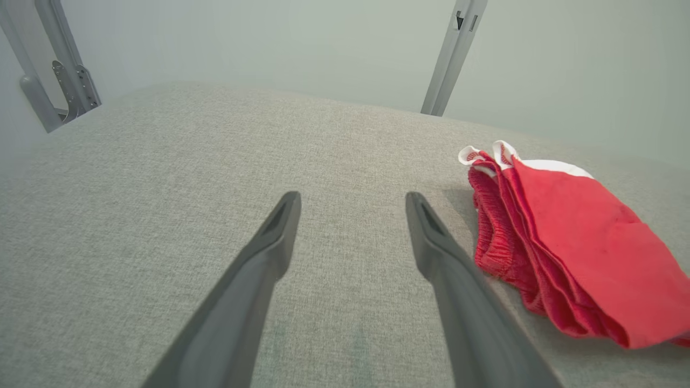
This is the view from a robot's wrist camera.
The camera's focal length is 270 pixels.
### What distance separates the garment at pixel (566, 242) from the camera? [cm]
Approximately 17.2 centimeters.

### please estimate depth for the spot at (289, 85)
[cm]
Approximately 71.1 centimeters.

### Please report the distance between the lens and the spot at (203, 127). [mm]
Approximately 293 millimeters.

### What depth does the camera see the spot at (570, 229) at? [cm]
Approximately 18.4 centimeters.

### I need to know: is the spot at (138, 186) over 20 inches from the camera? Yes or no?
No.

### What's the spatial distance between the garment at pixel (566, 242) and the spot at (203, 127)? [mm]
Approximately 348 millimeters.

